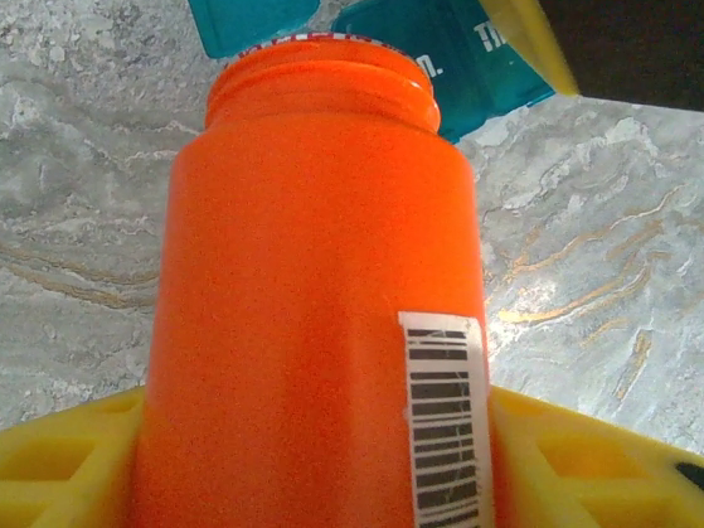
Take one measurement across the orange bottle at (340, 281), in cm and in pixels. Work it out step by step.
Physical span ~ 4.6 cm
Edges: (161, 281), (481, 281)
Span in the image = 481 - 161 = 320 px
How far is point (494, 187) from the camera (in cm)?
14.8
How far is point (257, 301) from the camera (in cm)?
6.0
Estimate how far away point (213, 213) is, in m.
0.065
